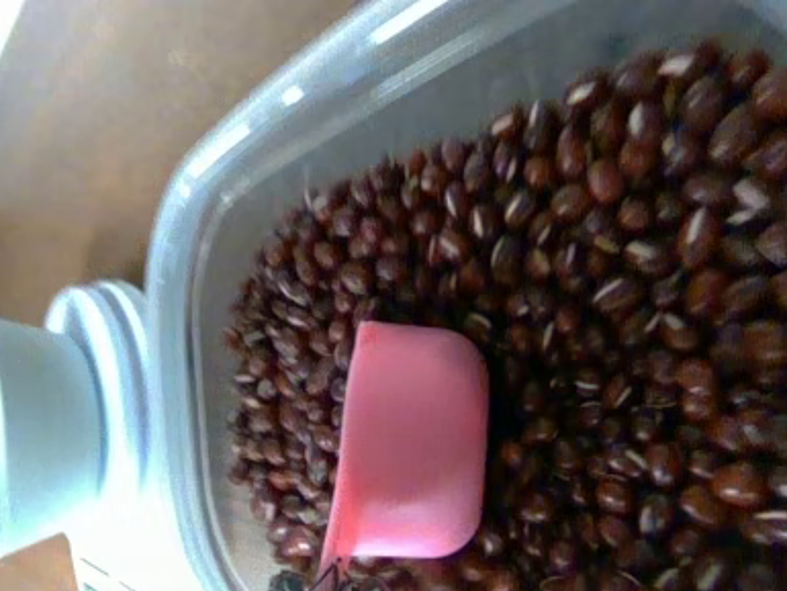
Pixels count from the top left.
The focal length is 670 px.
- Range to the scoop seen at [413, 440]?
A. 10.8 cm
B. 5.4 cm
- A
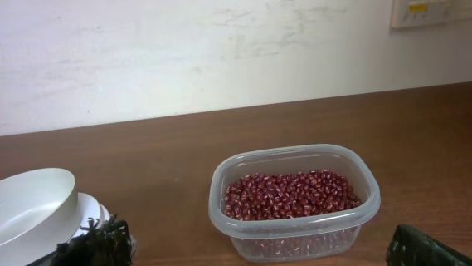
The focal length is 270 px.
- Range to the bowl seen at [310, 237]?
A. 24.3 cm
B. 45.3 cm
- A
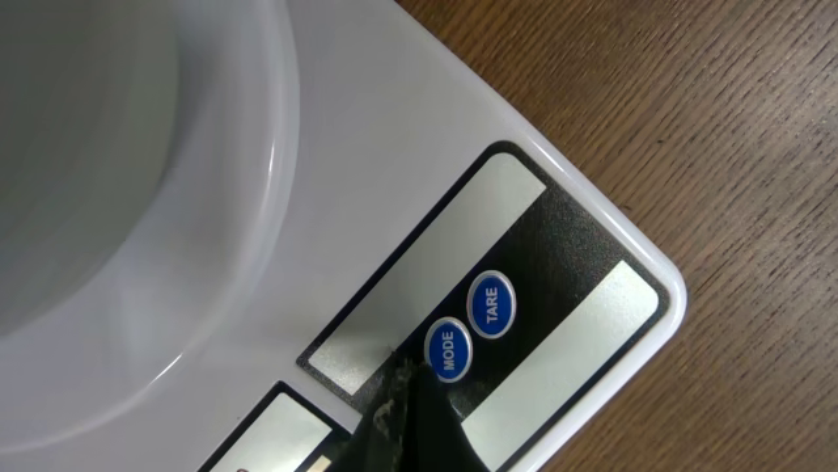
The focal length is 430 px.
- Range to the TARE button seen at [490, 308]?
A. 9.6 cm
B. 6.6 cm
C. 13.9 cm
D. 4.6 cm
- A
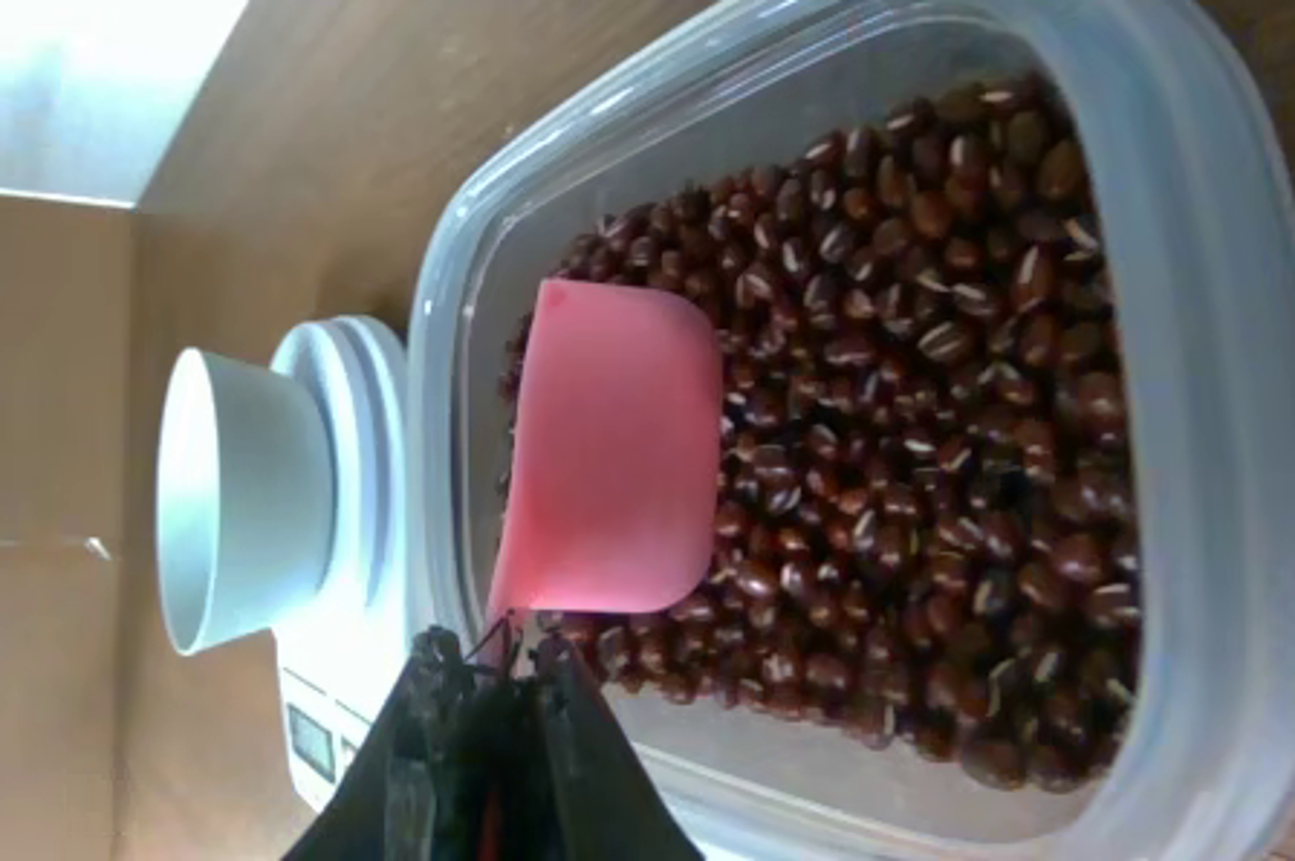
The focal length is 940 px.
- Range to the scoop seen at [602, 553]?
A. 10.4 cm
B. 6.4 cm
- A
